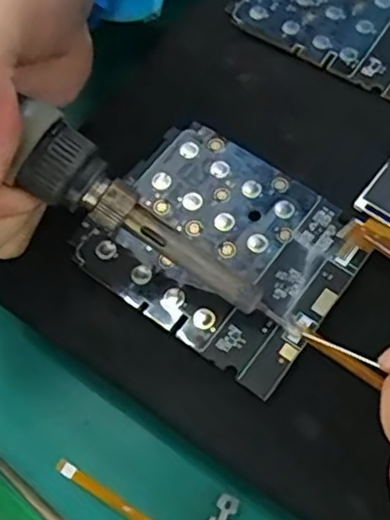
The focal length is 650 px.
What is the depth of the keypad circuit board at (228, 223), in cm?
19.7
